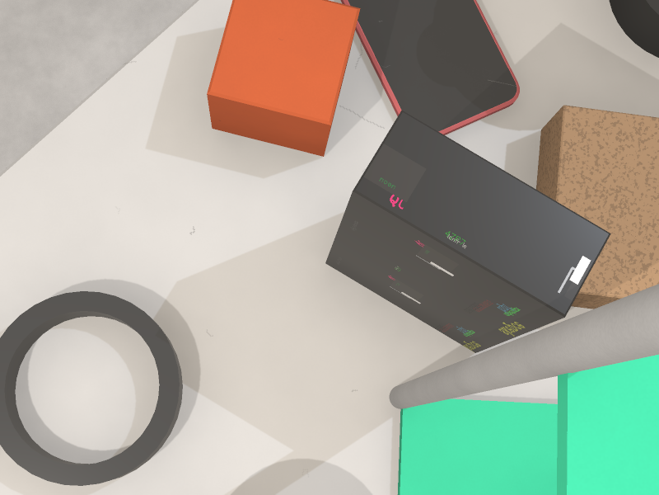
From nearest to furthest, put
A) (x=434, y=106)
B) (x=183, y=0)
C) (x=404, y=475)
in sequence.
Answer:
(x=404, y=475), (x=434, y=106), (x=183, y=0)

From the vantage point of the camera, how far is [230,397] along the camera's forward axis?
566 millimetres

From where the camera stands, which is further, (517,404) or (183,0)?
(183,0)

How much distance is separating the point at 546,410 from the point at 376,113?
0.184m

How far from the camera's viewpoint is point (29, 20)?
1.452 metres

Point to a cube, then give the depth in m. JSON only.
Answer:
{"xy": [282, 71], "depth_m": 0.533}

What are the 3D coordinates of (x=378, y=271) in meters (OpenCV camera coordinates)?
(0.024, 0.011, 0.522)

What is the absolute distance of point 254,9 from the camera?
538mm

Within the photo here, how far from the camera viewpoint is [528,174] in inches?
23.53

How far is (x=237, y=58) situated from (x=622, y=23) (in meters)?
0.228

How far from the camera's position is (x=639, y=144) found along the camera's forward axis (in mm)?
555

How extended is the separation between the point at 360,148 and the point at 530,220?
0.195m

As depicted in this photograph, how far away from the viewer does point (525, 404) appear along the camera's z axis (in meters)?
0.566

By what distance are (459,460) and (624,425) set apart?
30.6 centimetres

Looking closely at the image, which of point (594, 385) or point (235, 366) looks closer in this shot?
point (594, 385)

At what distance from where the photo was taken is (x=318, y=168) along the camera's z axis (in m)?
0.590

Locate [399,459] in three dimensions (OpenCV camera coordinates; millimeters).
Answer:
(37, 110, 562)

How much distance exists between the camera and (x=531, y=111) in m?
0.604
